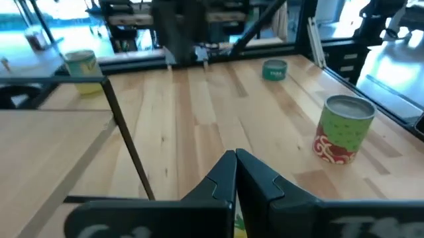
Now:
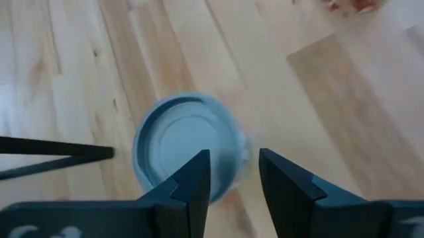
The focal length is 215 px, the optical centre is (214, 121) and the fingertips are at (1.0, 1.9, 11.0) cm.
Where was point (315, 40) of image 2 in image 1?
[311, 170]
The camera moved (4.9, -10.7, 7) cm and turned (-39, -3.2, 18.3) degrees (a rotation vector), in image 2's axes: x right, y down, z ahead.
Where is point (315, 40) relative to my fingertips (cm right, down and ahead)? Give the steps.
Same point in image 1: (311, 170)
Lens distortion: small
With the camera's turn undone = (311, 170) rotated by (39, 3.2, -18.3) degrees = (327, -27)
Disparity in y = -27 - 40 = -67 px
Pixels from centre = -27 - 121 = -148 px
Depth = (focal length × move down - pixels from centre × move ahead) / disparity = (215 × (-10.7) - (-148) × 7) / (-67) = (-2300.5 - (-1036)) / (-67) = -1264.5 / (-67) = 18.9 cm
Right of the camera ≈ 9.0 cm
Down from the camera ≈ -7.1 cm
From the fingertips = (right, down, depth) - fingertips = (9.0, -7.1, 18.9) - (1.0, 1.9, 11.0) = (8.0, -9.0, 7.9) cm
Between the fingers? no
